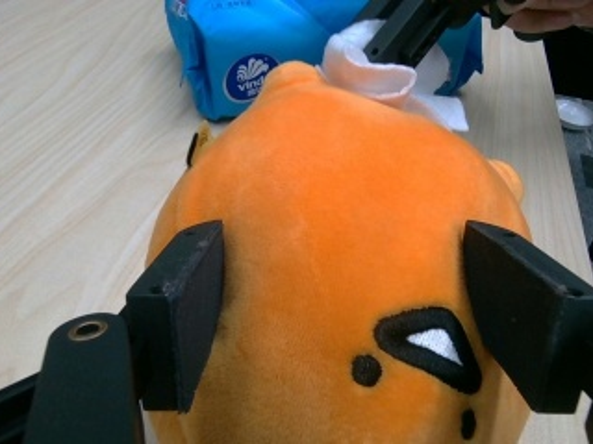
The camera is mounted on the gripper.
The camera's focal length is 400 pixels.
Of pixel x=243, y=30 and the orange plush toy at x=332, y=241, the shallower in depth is the orange plush toy at x=332, y=241.
